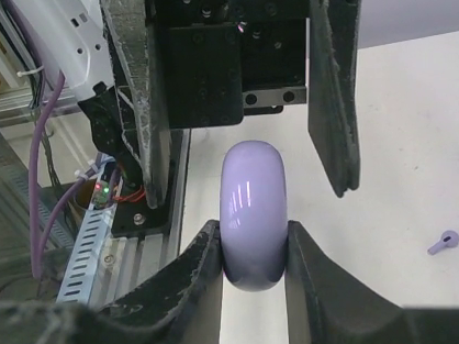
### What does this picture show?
A close view from a gripper shows a smooth, rounded lilac object between dark fingers, with a pale surface and some machinery behind it.

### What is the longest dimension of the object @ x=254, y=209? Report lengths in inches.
1.8

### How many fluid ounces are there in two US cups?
16 fluid ounces

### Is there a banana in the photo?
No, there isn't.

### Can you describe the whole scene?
A smooth, elongated lilac object sits in the middle of the view, between dark gripper fingers, with black mechanical parts above it. Behind it is a pale, flat surface with a small purple item lying at the right. On the left are a white and black machine part, purple cables and metal framing.

